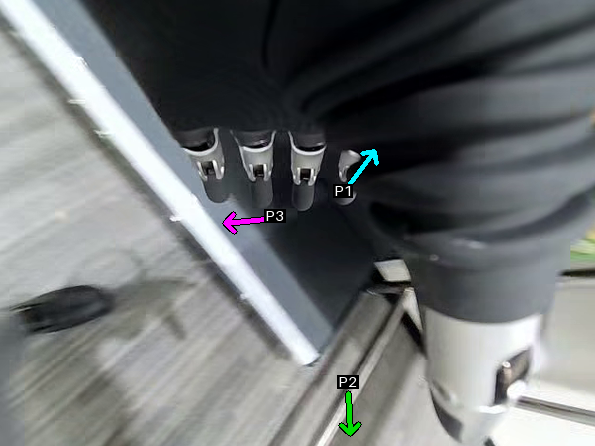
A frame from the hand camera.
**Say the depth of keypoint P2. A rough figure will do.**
77 centimeters

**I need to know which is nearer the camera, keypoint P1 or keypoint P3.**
Keypoint P1

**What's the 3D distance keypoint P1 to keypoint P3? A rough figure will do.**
51 centimeters

